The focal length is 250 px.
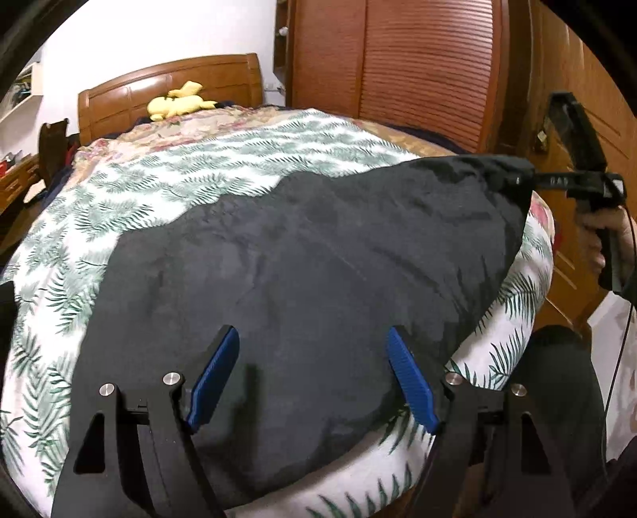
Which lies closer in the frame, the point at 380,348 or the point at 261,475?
the point at 261,475

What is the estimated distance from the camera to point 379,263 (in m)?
0.185

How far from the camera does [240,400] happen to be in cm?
11.9

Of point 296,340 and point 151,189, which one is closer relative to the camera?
point 296,340

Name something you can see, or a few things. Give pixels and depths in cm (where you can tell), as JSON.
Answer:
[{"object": "slatted wardrobe", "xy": [430, 63]}, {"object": "fern-print bedspread", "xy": [131, 191], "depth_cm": 42.8}, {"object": "black garment", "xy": [302, 263], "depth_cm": 19.3}, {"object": "yellow plush toy", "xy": [179, 104], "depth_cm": 109.0}, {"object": "wooden headboard", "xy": [167, 85], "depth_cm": 107.0}]

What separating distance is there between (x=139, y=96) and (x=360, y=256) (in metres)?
1.802

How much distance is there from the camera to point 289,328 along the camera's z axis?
0.493ft

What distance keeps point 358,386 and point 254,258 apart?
0.442ft

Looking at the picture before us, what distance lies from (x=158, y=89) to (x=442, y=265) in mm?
1846

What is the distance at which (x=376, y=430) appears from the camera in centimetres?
13.3

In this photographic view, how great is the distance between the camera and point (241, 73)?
1318 mm

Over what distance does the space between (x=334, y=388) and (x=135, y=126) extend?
166.3 cm

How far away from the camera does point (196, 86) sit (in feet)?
3.718

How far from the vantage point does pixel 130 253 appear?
0.746 feet

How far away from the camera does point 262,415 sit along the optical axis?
0.113 metres

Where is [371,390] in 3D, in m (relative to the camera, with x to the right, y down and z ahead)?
(0.032, 0.065, 0.119)

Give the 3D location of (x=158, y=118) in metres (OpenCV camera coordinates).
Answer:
(-0.917, -0.906, 1.045)

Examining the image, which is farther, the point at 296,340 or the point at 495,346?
the point at 495,346
